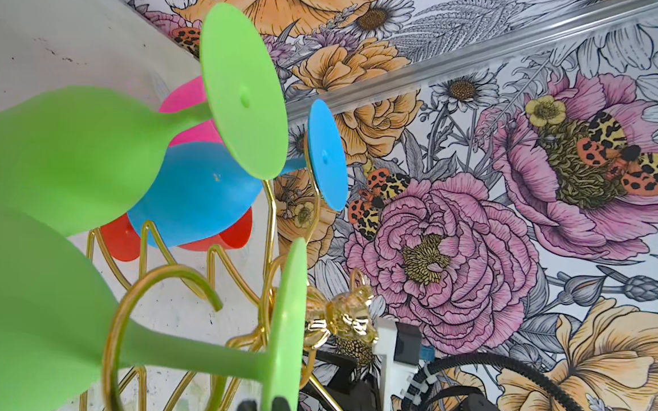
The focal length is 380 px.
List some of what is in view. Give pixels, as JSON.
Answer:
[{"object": "gold hook ring", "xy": [115, 350]}]

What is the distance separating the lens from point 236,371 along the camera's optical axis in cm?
9.9

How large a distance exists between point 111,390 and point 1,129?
0.18 metres

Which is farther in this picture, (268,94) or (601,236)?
(601,236)

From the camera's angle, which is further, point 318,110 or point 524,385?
point 524,385

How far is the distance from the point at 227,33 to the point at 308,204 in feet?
2.58

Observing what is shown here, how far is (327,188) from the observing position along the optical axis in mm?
263

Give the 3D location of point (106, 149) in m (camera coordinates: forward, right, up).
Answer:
(0.179, -0.113, 0.027)

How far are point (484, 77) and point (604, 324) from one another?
0.47 metres

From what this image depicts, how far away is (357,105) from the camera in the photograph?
93.5cm

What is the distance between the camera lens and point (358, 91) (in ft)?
3.01

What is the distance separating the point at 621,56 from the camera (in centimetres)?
78.5

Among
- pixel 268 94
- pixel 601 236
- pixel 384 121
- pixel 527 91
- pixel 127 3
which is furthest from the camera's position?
pixel 384 121

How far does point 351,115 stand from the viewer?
939 mm

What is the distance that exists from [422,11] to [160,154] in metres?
0.64

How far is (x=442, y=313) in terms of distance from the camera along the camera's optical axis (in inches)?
32.28

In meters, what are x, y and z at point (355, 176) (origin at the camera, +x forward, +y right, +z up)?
(0.915, 0.052, 0.063)

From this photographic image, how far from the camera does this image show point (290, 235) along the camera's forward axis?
94.9cm
